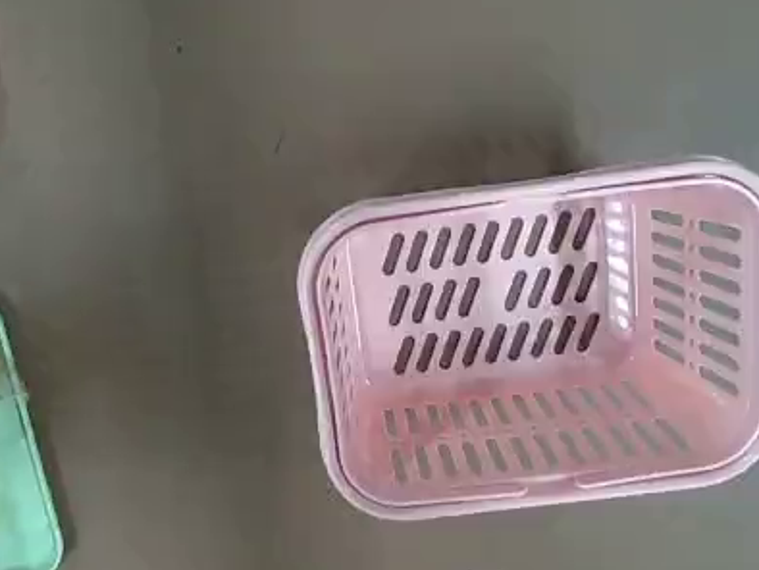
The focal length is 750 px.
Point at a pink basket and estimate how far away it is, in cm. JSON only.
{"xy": [559, 339], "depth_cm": 58.7}
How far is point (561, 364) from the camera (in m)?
0.590
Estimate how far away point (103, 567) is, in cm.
66.2
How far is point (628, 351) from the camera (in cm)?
58.1
